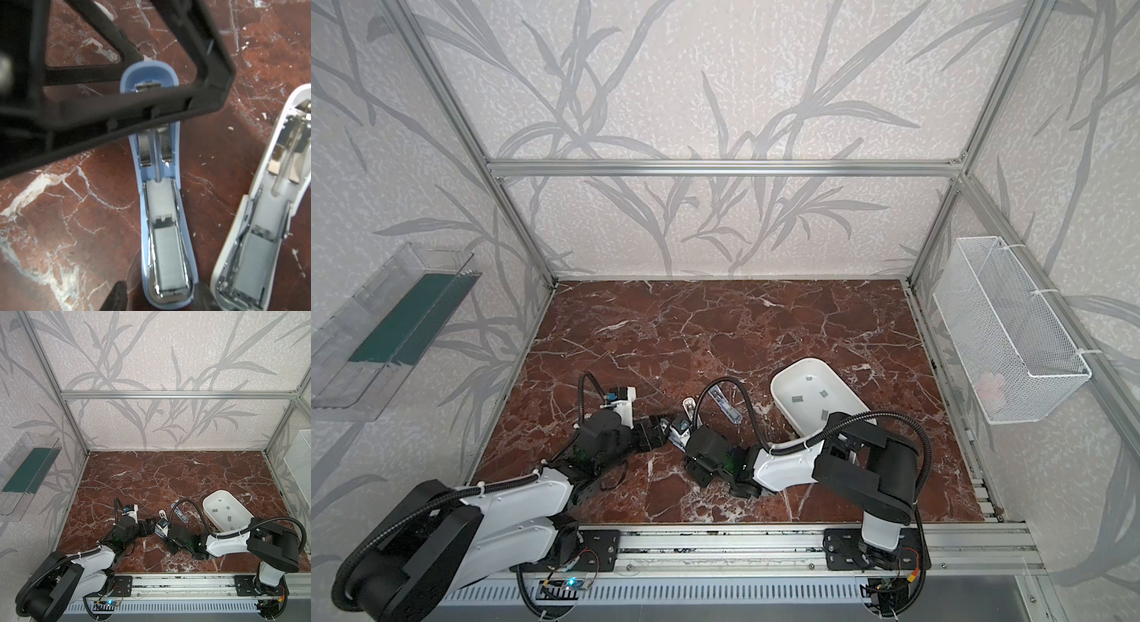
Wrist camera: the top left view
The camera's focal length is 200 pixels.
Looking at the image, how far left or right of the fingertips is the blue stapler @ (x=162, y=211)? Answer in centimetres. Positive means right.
0.4
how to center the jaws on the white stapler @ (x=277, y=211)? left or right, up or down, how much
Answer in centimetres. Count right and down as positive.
6.2, -2.5
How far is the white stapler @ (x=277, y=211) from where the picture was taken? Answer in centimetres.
10.4
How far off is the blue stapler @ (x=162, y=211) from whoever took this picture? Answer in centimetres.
11.0
